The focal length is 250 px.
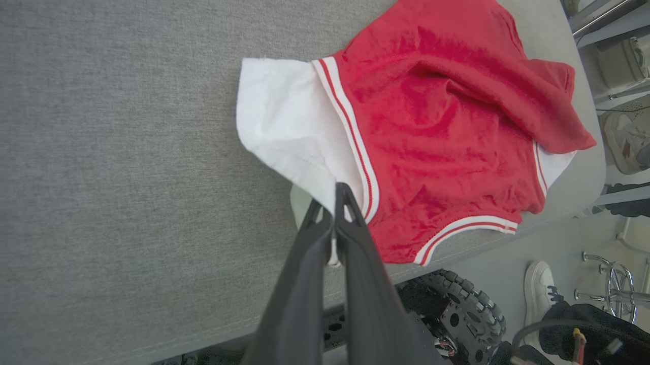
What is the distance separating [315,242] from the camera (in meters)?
0.074

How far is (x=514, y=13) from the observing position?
333 mm

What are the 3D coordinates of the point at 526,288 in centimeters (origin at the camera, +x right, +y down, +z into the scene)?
(72.8, 41.5, 86.2)

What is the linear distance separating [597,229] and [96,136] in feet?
6.136

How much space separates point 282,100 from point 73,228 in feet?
0.451

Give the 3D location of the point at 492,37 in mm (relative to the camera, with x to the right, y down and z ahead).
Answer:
(187, -153, 269)

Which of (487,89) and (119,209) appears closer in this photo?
(119,209)

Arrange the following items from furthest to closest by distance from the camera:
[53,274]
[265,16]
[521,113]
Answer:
[521,113], [265,16], [53,274]

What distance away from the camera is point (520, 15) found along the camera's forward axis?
343 mm

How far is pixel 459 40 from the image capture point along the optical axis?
0.227 m

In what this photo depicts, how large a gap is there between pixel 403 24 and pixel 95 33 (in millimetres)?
217

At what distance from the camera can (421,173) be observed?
0.208m

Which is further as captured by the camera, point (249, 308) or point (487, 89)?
point (487, 89)

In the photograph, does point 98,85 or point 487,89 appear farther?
point 487,89

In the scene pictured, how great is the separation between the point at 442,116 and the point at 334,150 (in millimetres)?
120

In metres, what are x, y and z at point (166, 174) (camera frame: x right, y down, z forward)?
(-0.094, 0.000, 0.145)

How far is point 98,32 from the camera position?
135 mm

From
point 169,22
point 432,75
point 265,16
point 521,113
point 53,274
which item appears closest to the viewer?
point 53,274

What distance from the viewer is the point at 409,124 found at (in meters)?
0.211

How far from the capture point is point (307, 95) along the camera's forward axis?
6.67 inches

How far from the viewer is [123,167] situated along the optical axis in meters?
0.137

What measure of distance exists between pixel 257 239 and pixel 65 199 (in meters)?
0.107

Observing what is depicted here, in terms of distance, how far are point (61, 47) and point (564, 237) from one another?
5.055ft
